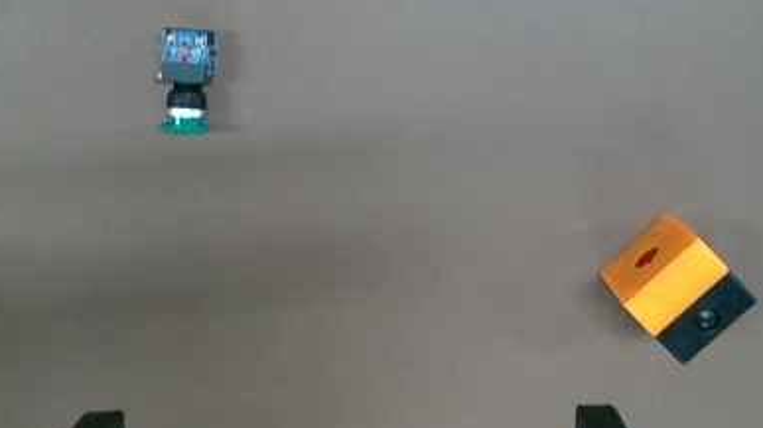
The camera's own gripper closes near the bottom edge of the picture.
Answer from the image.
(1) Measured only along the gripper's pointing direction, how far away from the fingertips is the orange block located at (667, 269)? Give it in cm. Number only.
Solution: 36.4
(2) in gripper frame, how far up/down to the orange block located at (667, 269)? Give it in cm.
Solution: 7.2 down
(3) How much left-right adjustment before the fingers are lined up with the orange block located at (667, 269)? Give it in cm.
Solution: 20.1 right
